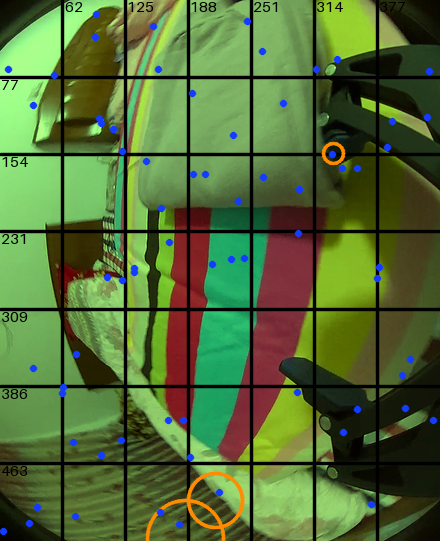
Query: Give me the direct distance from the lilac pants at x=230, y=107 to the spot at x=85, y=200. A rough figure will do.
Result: ~60 inches.
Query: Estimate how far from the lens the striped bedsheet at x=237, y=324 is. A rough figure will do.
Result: ~7 inches.
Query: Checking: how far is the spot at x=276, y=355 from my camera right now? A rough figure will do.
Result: ~6 inches.
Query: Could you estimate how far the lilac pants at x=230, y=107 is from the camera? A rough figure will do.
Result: ~4 inches.
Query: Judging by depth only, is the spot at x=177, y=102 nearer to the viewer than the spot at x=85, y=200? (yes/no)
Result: Yes.
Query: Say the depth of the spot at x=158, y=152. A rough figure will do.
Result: ~7 inches.
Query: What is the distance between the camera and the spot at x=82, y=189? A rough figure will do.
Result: ~45 inches.
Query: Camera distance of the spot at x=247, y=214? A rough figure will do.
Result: ~6 inches.
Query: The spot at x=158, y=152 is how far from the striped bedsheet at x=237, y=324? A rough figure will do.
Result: ~7 inches.
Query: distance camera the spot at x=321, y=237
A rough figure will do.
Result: ~5 inches.
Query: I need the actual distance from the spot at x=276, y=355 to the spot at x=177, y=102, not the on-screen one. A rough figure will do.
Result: ~10 inches.
